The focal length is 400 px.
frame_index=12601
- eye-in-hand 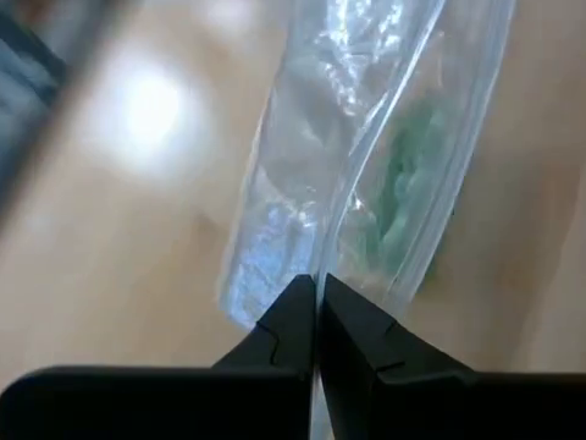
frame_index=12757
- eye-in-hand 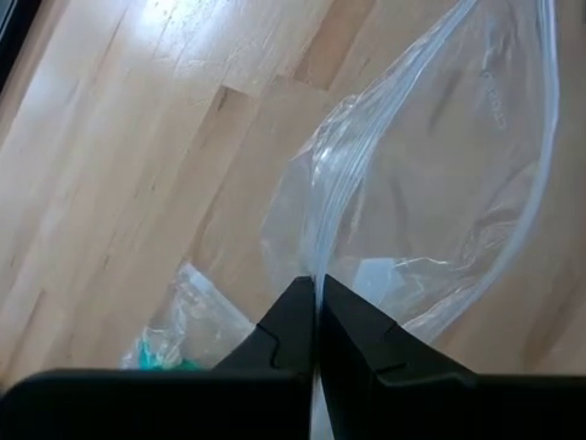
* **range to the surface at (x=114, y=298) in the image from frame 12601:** 37.4 cm
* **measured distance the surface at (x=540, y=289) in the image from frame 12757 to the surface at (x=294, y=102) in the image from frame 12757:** 17.6 cm
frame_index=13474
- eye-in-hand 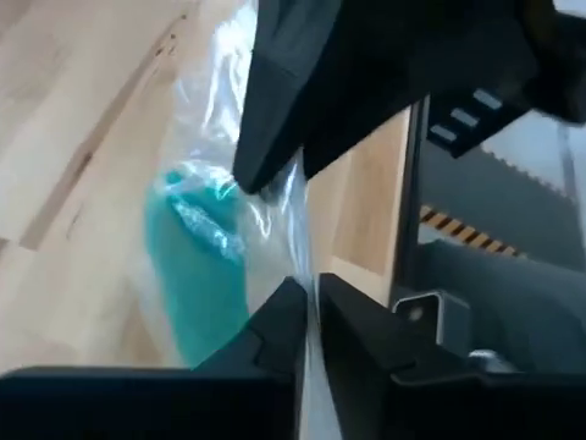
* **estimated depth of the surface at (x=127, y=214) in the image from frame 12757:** 31.7 cm
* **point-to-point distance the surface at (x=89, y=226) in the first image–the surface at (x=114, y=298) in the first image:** 10.5 cm
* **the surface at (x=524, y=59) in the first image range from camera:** 29.6 cm
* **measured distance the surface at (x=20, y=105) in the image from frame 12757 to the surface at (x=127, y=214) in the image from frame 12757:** 23.4 cm
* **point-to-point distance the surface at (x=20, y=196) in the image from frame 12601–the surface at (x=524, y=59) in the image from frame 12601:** 59.3 cm
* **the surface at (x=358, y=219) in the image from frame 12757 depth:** 23.2 cm
